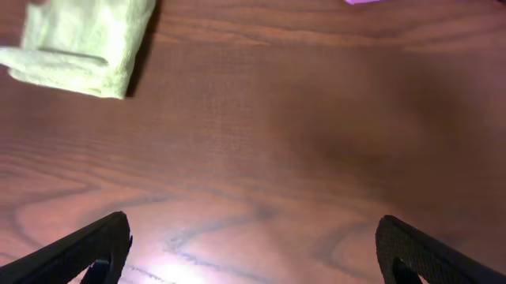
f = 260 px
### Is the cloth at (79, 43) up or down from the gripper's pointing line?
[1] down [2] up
[2] up

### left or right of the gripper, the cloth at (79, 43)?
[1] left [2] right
[1] left

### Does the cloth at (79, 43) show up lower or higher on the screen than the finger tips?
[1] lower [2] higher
[2] higher

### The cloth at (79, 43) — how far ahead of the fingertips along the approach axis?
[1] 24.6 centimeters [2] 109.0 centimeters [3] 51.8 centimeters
[1] 24.6 centimeters

